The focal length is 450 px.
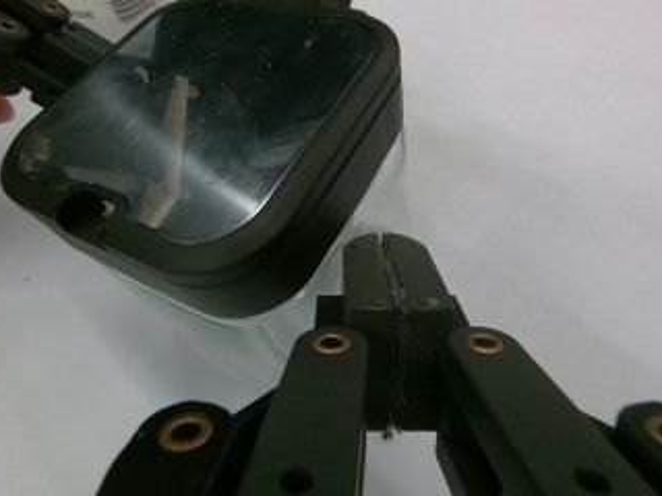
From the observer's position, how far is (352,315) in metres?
0.076

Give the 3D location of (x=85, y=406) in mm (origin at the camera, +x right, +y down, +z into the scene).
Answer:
(-85, 55, 159)

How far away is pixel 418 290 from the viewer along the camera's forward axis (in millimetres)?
81

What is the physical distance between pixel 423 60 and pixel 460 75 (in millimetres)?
22

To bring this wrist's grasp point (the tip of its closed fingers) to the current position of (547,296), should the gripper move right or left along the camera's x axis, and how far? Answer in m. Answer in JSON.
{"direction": "right", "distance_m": 0.060}

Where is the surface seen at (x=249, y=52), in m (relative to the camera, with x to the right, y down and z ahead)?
(-0.020, -0.049, 0.112)

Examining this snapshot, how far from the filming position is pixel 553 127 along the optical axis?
0.187 metres

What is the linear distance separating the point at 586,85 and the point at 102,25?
275 mm

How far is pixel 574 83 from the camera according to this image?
199 mm

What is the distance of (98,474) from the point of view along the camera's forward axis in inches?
5.71

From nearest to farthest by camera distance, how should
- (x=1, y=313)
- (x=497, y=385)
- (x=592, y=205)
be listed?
(x=497, y=385)
(x=592, y=205)
(x=1, y=313)

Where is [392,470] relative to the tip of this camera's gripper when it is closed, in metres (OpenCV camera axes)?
(0.005, 0.058, 0.017)

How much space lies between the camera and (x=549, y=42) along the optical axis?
0.217m

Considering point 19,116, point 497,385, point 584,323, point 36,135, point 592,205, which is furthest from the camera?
point 19,116

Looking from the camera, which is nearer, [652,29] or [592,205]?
[592,205]

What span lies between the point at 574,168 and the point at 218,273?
151 millimetres

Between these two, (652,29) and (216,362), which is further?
(652,29)

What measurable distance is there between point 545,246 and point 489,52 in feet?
0.378

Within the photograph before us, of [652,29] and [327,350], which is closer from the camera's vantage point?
[327,350]

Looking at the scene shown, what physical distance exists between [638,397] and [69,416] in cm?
18.3

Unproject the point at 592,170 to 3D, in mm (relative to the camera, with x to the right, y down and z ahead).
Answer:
(102, -30, 172)

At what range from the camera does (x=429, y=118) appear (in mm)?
203

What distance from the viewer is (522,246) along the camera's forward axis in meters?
0.160

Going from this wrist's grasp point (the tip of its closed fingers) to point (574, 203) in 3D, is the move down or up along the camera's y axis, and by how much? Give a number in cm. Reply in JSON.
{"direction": "up", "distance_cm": 2.3}

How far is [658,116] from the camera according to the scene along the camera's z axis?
0.590 ft

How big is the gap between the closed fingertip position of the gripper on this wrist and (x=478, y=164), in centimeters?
9.6

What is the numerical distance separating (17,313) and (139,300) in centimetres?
5.4
